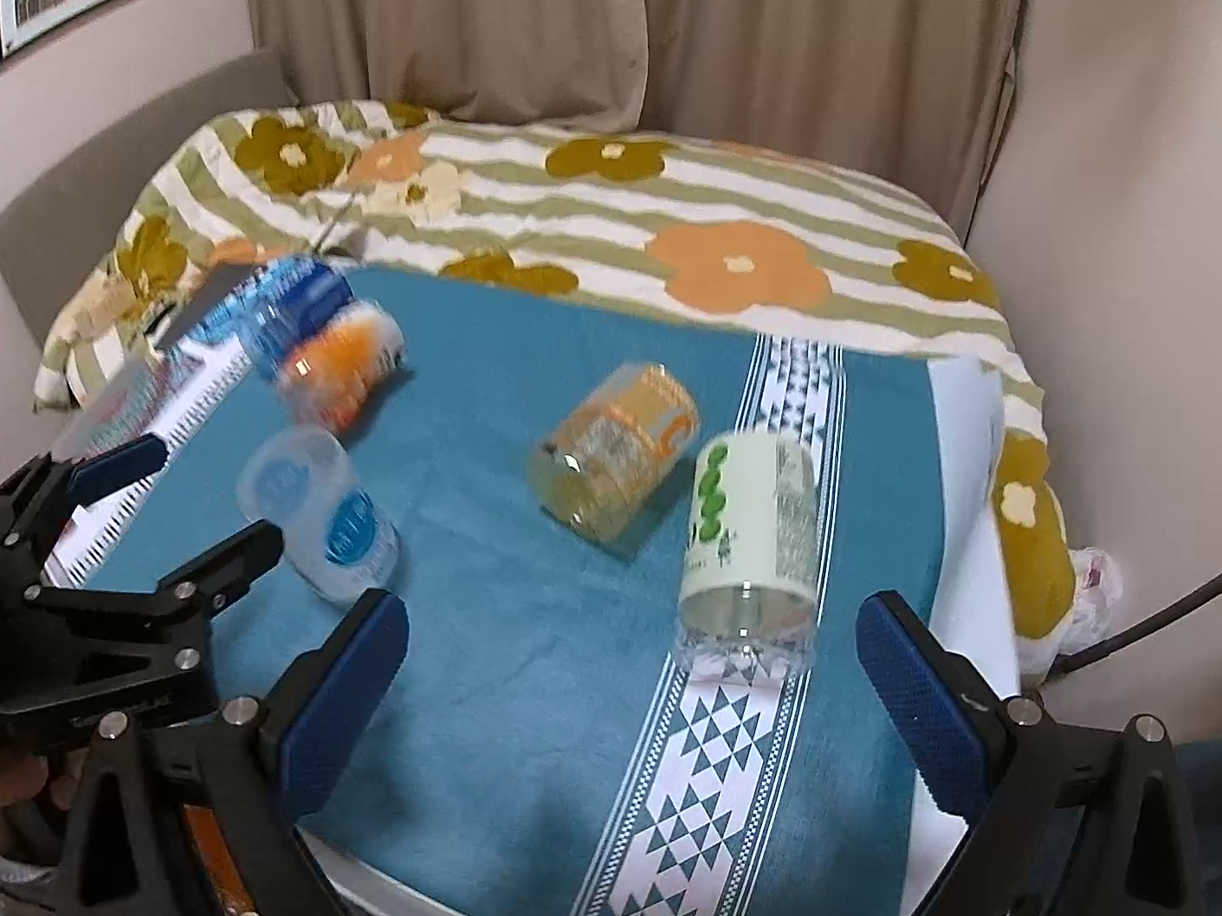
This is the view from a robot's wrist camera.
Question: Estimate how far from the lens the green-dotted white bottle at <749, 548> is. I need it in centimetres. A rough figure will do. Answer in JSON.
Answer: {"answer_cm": 21}

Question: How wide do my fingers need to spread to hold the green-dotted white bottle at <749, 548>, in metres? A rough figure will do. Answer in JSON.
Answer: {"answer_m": 0.06}

